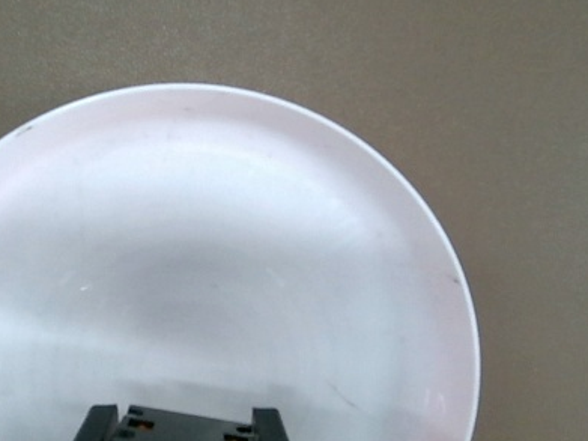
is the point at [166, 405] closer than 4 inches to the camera No
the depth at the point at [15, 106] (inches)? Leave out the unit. 6.8
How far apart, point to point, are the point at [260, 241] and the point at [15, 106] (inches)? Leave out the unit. 3.5
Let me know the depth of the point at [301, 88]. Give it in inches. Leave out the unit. 7.5
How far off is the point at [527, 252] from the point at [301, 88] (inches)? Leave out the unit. 3.9
